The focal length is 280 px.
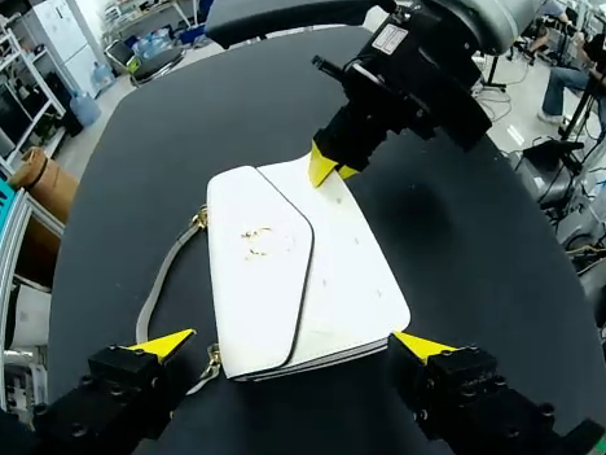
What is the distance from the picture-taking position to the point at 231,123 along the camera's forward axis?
1.276 feet

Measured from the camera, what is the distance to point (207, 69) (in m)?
0.538

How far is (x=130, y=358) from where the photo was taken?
2.63 inches

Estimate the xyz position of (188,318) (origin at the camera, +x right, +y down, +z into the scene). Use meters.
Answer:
(-0.111, 0.087, 0.239)

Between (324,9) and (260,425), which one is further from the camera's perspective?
(324,9)

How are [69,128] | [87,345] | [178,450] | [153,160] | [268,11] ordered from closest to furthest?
[178,450] → [87,345] → [153,160] → [268,11] → [69,128]

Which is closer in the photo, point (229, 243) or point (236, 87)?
point (229, 243)

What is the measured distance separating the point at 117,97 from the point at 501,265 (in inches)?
158.63

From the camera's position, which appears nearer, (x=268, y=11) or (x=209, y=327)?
(x=209, y=327)

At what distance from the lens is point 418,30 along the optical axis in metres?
0.138

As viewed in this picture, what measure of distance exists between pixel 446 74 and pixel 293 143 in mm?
233

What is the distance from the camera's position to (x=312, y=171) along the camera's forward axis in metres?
0.253

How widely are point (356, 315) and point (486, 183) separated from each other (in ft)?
0.771

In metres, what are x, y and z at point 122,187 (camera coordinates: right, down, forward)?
(-0.284, -0.067, 0.363)

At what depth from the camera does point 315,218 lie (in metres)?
0.230

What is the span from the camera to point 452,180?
27.8cm

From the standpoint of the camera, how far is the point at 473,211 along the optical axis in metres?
0.254

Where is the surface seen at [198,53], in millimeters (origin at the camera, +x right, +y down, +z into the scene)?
(-1260, -2179, 2735)

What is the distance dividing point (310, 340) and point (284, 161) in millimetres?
221

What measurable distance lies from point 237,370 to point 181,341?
0.301 feet

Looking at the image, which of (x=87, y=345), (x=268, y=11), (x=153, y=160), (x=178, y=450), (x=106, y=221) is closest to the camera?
(x=178, y=450)

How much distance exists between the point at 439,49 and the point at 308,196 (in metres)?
0.166

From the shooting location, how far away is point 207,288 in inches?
9.97
